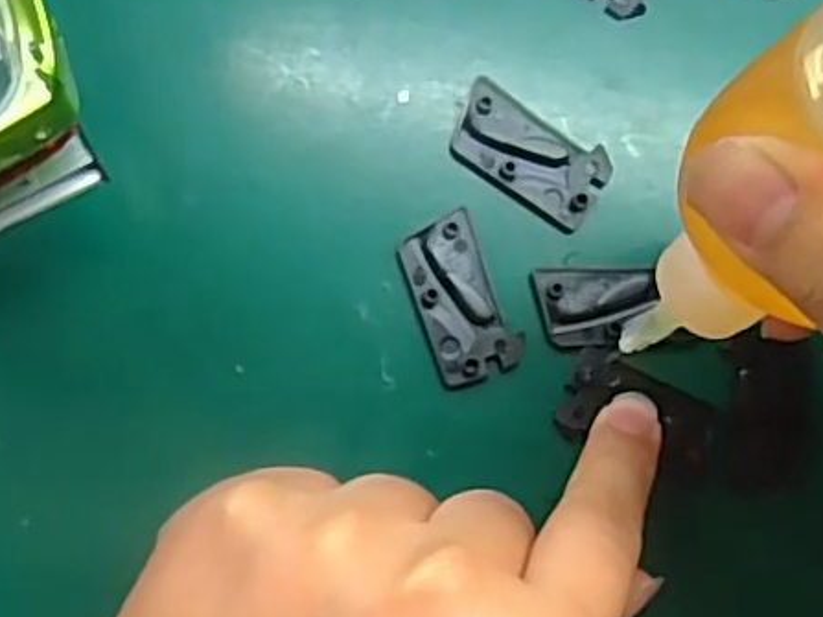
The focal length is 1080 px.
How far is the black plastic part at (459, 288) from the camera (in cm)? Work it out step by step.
Edges: (421, 228), (487, 379)
Real size ~ 3.4 cm
Size in the image = sqrt((487 - 421)**2 + (379 - 228)**2) = 165 px
Distance from the camera = focal length * real size / size in the image = 1080 * 3.4 / 165 = 22.3 cm
